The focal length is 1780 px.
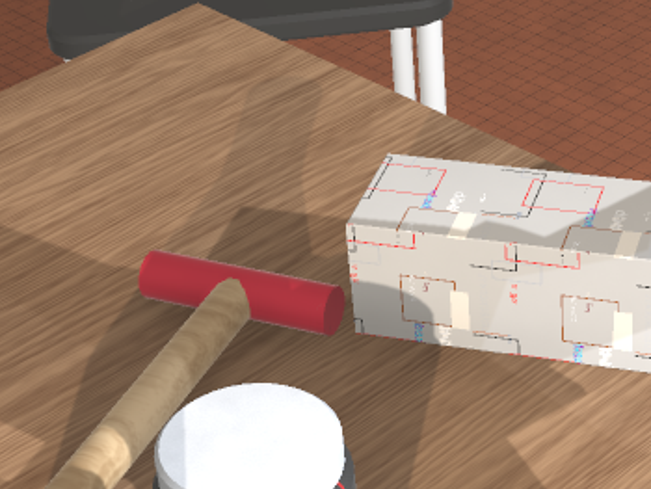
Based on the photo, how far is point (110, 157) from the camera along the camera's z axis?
111.5cm

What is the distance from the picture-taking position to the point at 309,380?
913mm

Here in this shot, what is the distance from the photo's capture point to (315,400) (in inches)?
28.17

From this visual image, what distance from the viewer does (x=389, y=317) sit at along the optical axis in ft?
3.041

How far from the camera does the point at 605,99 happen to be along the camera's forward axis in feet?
8.601

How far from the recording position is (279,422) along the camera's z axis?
0.706 meters

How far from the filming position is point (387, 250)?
903 mm
